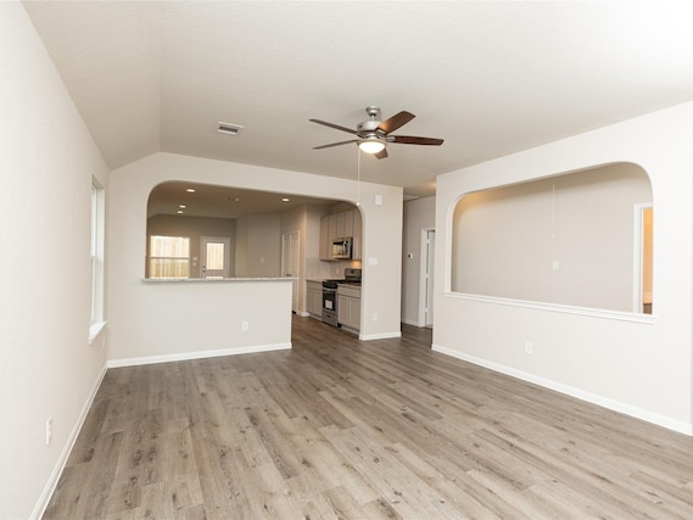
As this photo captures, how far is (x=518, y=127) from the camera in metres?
3.46

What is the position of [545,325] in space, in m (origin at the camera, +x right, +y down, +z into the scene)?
(2.13, 0.70, 3.95)

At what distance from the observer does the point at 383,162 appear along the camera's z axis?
4798 millimetres

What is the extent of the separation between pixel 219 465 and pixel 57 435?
0.94 m

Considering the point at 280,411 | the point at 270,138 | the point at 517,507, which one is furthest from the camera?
the point at 270,138

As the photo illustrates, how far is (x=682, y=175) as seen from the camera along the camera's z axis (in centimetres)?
288

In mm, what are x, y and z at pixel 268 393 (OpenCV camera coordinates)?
(-745, 1287, 3632)

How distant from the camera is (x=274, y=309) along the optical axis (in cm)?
538

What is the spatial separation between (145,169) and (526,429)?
4.76m

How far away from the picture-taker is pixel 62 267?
7.57ft

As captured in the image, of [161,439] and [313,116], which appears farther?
[313,116]

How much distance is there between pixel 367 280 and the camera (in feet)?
20.0

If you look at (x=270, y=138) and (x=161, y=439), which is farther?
(x=270, y=138)

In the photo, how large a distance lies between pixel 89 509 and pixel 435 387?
9.56ft

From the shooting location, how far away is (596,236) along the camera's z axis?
172 inches

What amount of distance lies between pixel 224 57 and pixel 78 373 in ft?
8.05

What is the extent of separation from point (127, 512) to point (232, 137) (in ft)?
10.5

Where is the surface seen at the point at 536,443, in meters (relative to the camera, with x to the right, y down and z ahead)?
(1.37, 1.33, 2.66)

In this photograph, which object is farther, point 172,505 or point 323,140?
point 323,140

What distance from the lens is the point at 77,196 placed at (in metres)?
2.67

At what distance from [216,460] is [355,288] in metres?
4.34

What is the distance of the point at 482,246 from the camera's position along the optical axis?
5.90 meters

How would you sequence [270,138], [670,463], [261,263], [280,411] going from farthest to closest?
[261,263], [270,138], [280,411], [670,463]
